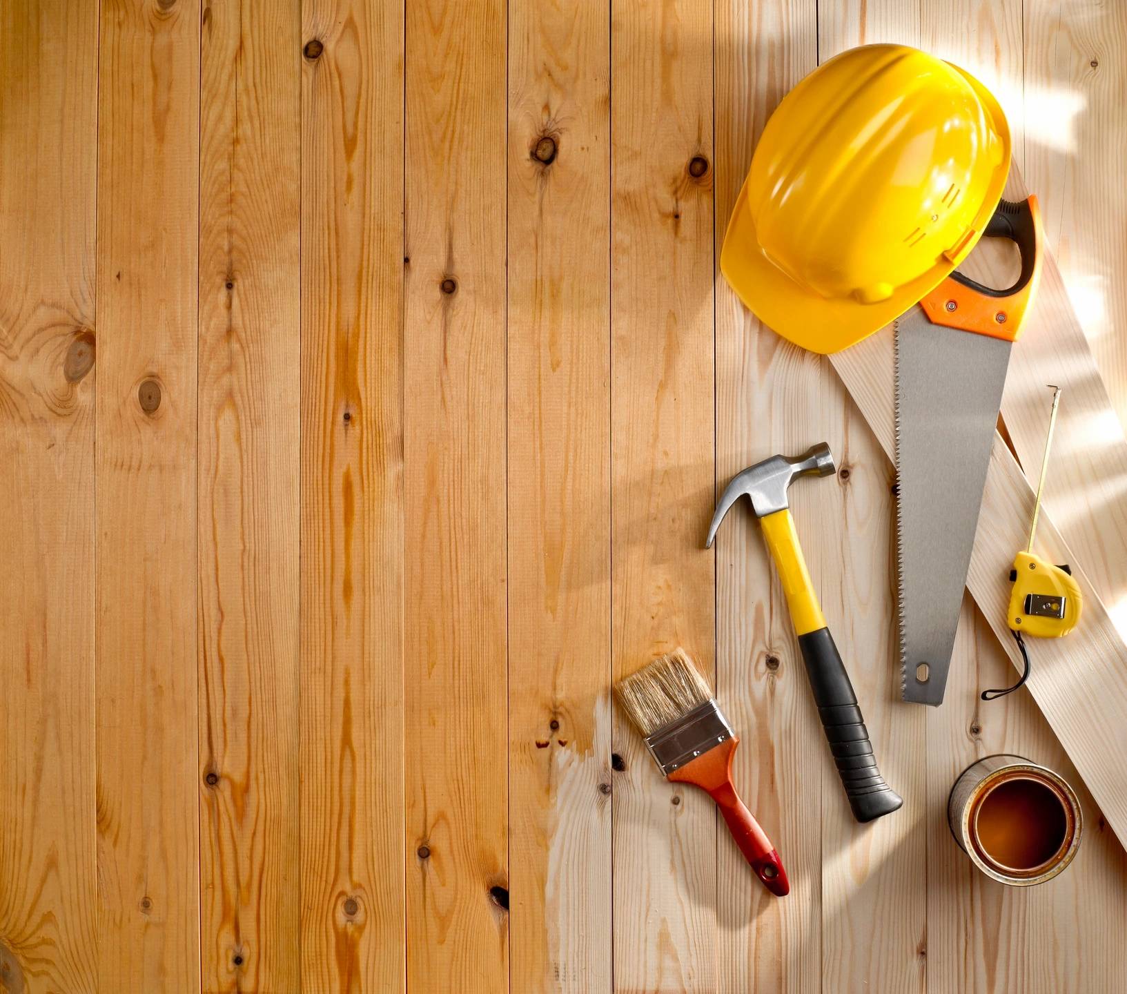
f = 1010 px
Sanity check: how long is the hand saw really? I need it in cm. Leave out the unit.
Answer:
44.5
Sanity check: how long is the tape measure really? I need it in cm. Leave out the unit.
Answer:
26.4
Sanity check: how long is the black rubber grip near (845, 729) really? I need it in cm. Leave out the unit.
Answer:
17.1
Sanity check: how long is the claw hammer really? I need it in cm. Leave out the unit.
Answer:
32.9
